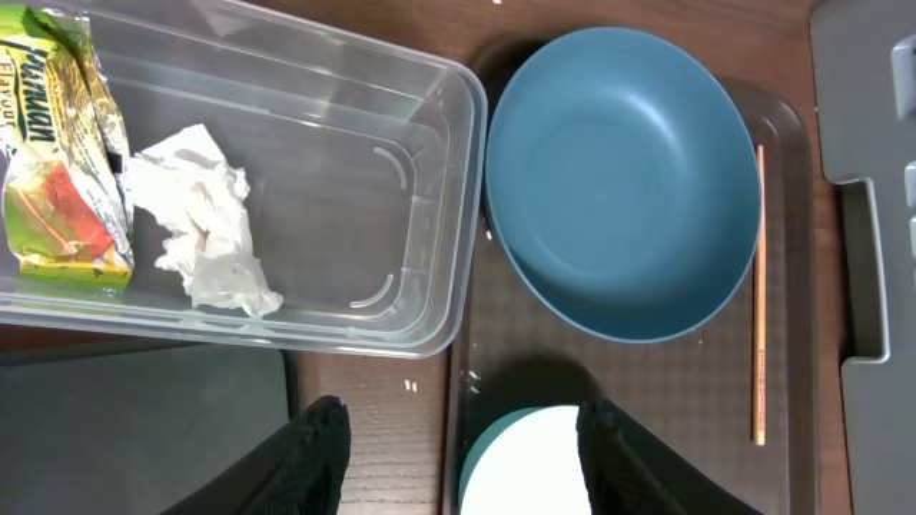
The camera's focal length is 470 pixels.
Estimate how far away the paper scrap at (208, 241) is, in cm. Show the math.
True size: about 9.4 cm
Edge pixels: (170, 138), (233, 308)
Size in pixels = sqrt((233 - 170)^2 + (308 - 138)^2) = 181 px
Depth = focal length * true size / size in pixels = 470 * 9.4 / 181 = 24.4 cm
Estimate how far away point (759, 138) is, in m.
0.389
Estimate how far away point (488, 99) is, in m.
0.320
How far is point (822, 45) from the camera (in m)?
0.412
